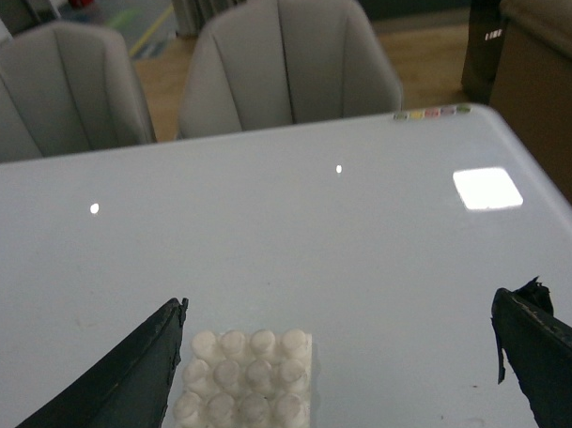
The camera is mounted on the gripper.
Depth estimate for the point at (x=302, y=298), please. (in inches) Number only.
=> 17.5
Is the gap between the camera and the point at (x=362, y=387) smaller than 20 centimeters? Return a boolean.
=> False
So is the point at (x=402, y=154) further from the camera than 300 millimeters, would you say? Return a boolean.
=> True
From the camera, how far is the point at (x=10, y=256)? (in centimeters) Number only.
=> 58.0
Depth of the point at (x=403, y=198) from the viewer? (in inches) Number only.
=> 21.3
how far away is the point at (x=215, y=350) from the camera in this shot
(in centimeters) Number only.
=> 39.6
